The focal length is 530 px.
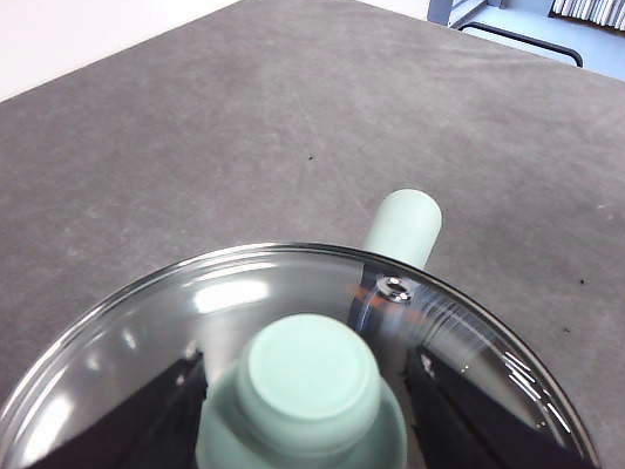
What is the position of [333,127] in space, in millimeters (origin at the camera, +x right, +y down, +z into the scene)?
(21, -106, 527)

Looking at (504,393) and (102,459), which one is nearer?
(102,459)

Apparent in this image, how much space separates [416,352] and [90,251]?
1.071ft

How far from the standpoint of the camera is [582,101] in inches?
23.45

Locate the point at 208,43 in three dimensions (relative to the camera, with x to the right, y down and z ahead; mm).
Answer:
(-125, -228, 638)

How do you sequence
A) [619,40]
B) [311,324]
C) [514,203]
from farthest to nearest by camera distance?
[619,40]
[514,203]
[311,324]

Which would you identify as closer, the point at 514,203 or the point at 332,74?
the point at 514,203

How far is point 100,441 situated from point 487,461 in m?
0.059

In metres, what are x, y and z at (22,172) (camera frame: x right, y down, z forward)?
(-0.241, -0.051, 0.444)

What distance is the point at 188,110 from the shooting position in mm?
529

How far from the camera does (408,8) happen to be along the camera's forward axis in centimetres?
120.7

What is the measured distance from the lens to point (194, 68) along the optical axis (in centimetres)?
59.2

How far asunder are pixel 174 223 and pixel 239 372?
1.039ft

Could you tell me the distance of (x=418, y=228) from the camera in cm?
24.4

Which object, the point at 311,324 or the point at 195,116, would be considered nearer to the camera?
the point at 311,324

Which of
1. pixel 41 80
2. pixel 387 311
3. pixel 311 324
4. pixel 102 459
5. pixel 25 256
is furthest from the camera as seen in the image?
pixel 41 80

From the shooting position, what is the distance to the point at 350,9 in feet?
2.439

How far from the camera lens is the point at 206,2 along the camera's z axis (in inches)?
27.21

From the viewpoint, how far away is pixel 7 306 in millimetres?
344

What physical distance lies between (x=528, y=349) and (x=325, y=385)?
0.255 ft

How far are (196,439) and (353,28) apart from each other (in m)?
0.667

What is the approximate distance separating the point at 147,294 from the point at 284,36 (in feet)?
1.853

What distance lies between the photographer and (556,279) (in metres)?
0.394
